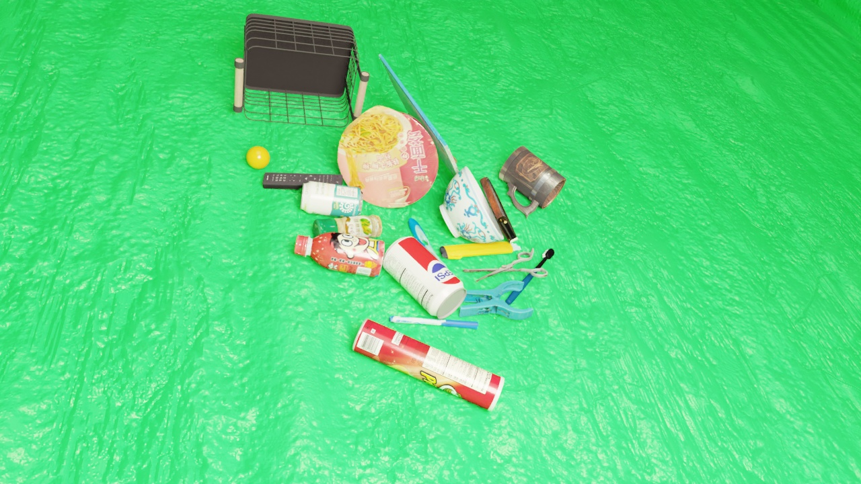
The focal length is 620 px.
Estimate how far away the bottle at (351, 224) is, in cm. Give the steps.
Opposite edges: (313, 226), (382, 226)
Actual size parallel to the image plane ≈ 11.6 cm
Size in pixels = 382 - 313 = 69 px
Distance from the camera = focal length · actual size / size in pixels = 620 · 11.6 / 69 = 104.2 cm
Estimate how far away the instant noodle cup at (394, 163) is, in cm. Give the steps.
Opposite edges: (383, 106), (383, 207)
Actual size parallel to the image plane ≈ 18.2 cm
Size in pixels = 207 - 106 = 101 px
Distance from the camera = focal length · actual size / size in pixels = 620 · 18.2 / 101 = 111.7 cm
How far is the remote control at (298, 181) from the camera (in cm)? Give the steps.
Opposite edges: (262, 180), (343, 181)
Actual size parallel to the image plane ≈ 14.1 cm
Size in pixels = √((343 - 262)² + (181 - 180)²) = 81 px
Distance from the camera = focal length · actual size / size in pixels = 620 · 14.1 / 81 = 107.9 cm
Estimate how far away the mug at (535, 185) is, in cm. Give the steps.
Opposite edges: (505, 161), (551, 202)
Actual size parallel to the image plane ≈ 12.1 cm
Size in pixels = √((551 - 505)² + (202 - 161)²) = 62 px
Distance from the camera = focal length · actual size / size in pixels = 620 · 12.1 / 62 = 121.0 cm
